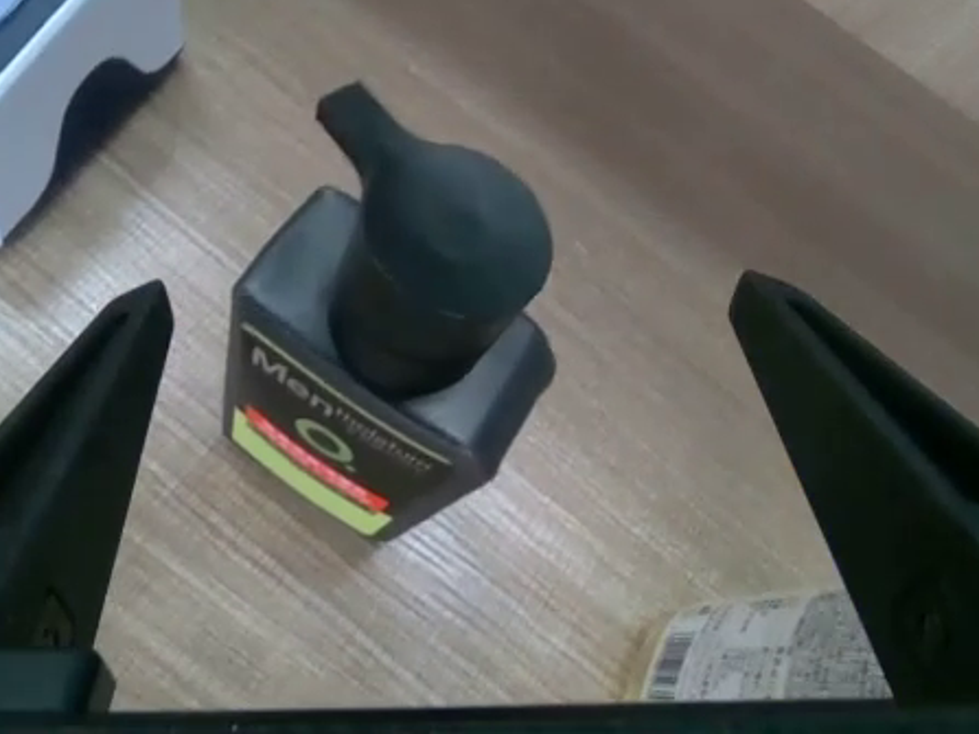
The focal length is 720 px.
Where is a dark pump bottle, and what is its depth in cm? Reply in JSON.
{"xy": [390, 360], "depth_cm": 13.3}
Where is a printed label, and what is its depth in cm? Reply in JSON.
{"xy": [347, 461], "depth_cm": 17.9}
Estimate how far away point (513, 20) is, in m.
0.317
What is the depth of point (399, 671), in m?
0.207
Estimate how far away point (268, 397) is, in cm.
17.3
